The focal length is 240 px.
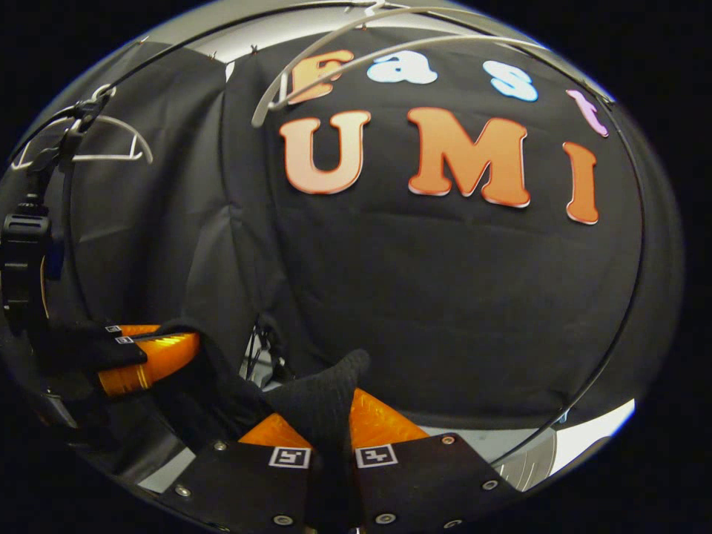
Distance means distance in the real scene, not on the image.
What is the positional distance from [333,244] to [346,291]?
0.635ft

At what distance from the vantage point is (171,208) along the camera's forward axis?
0.667 m

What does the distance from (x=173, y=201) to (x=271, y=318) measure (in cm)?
67.6

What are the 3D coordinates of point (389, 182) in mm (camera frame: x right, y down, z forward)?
(108, -296, 695)

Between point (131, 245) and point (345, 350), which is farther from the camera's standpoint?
point (345, 350)

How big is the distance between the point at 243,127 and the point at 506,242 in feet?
3.370

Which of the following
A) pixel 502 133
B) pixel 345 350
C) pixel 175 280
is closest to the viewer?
pixel 502 133

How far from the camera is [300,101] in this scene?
2.278 ft

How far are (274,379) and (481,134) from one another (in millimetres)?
1438

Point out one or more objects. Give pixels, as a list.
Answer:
- black garment [317,393]

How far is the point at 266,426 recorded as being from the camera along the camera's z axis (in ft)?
0.262

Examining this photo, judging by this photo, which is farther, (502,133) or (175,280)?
(175,280)

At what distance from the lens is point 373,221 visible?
2.431ft

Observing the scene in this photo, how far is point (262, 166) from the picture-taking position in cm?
80.1

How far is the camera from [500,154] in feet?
1.823

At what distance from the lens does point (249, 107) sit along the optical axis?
26.38 inches

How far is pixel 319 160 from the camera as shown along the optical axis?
0.745m

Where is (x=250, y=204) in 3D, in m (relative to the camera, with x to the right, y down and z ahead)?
(-0.407, -0.284, 0.836)
